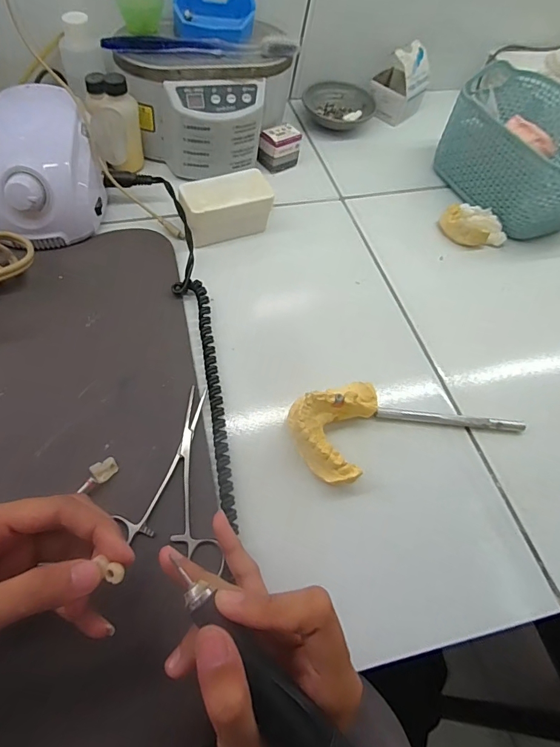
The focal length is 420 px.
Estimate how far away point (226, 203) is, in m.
0.387
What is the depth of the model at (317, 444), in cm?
30.9
